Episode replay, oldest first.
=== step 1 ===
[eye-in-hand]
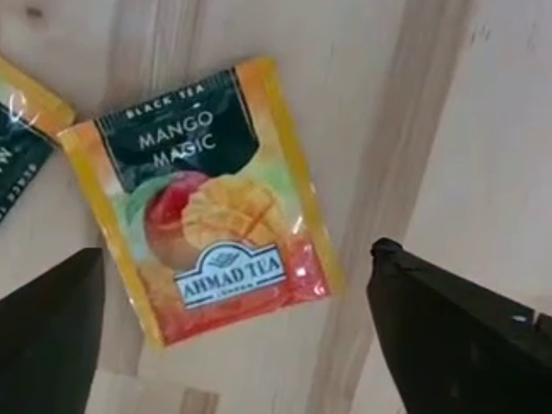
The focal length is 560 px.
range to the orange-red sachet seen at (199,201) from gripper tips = 5.9 cm
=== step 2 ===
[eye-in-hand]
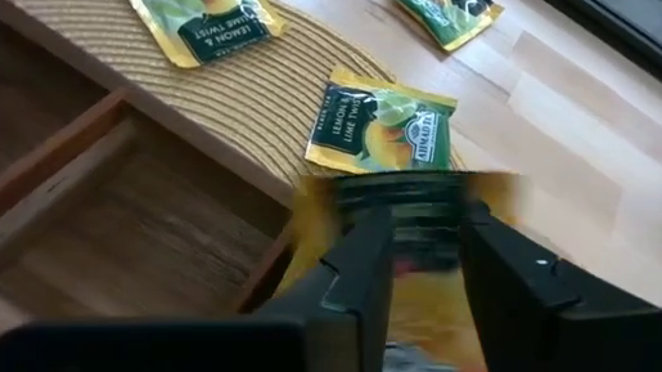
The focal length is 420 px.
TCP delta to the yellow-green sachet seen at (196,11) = left by 11.8 cm, up by 4.9 cm, forward by 14.4 cm
